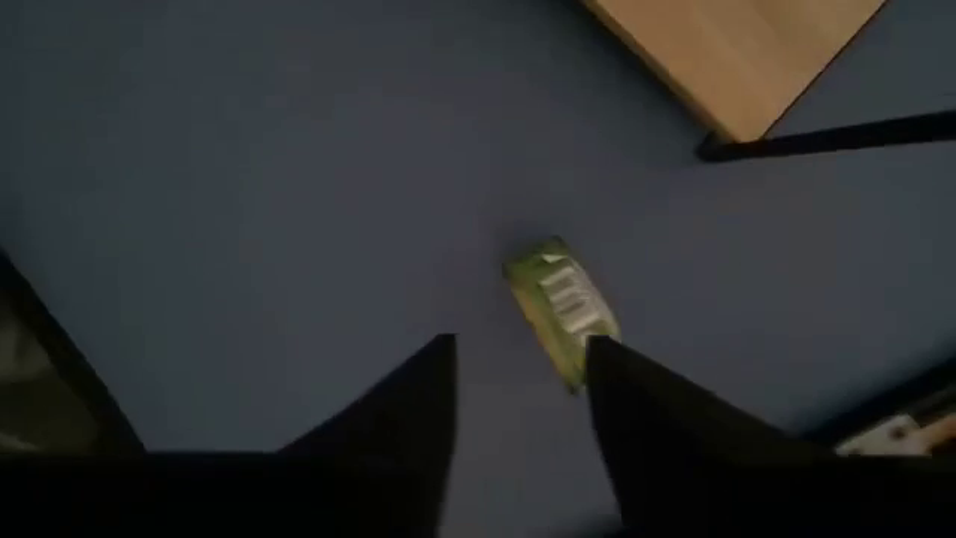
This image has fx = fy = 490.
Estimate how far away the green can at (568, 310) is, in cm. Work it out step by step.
Physical size ≈ 3.6 cm
Opposite edges: (534, 331), (599, 292)
Apparent size = √((599 - 534)² + (331 - 292)²) = 76 px
Distance from the camera = focal length · physical size / apparent size = 490 · 3.6 / 76 = 23.2 cm
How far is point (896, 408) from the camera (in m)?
0.302
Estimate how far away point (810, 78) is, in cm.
24.2
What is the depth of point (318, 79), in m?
0.279
